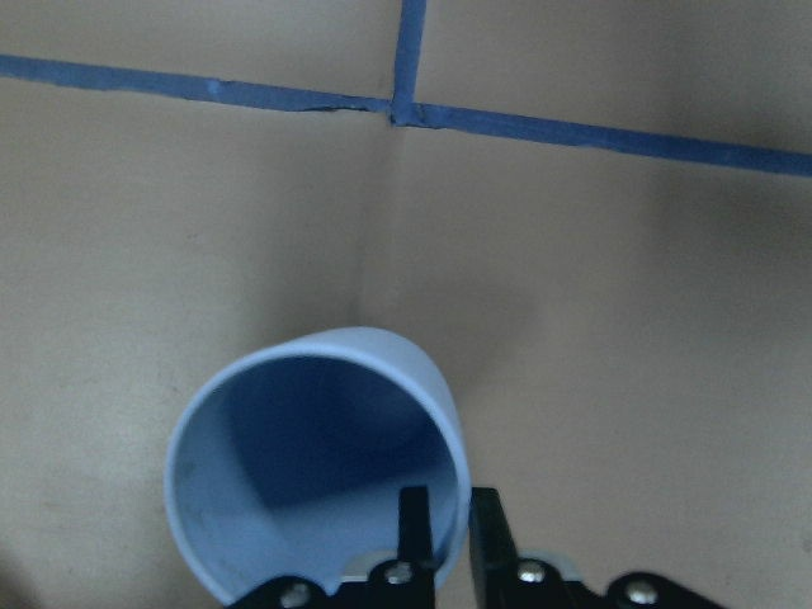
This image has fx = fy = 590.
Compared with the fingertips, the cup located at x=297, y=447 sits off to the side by 2.2 inches left.
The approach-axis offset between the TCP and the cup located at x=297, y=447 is 2.5 inches.
